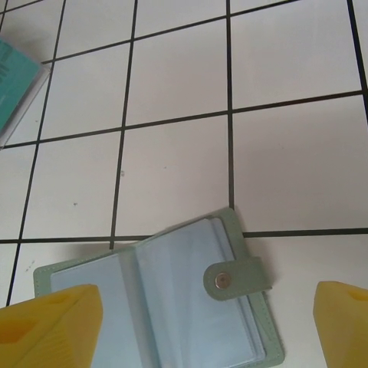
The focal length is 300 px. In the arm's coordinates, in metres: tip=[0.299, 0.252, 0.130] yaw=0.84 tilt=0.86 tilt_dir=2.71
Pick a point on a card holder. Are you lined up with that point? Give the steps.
Card holder: at (185, 306)
Where the gripper would land if it went straight down: (264, 296)
Gap right in the image ≈ -0.054 m
Gap up in the image ≈ -0.006 m
Image right, in the arm's axes = (cos(yaw), sin(yaw)) = (cos(0.84), sin(0.84)) = (0.667, 0.745)
Image up, in the arm's axes = (-sin(yaw), cos(yaw)) = (-0.745, 0.667)
Move = gap right × image right + gap up × image up = -0.054 × (0.667, 0.745) + (-0.006) × (-0.745, 0.667) = (-0.032, -0.044) m
Goal = tip + move = (0.299, 0.252) + (-0.032, -0.044) = (0.267, 0.208) m
Length of the move = √((-0.032)² + (-0.044)²) = 0.054 m
Lined up (within 0.02 m)? 0.054 ≥ 0.02, so no
